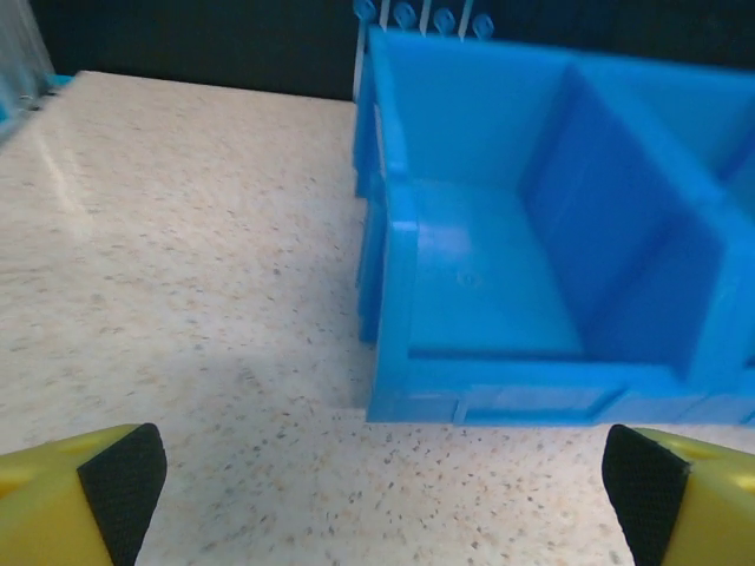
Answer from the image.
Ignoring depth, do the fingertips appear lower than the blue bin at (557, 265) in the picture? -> Yes
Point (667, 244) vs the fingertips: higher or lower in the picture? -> Higher
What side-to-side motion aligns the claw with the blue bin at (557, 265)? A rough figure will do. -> 5 inches to the right
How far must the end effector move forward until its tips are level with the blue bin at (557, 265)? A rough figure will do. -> Around 9 inches
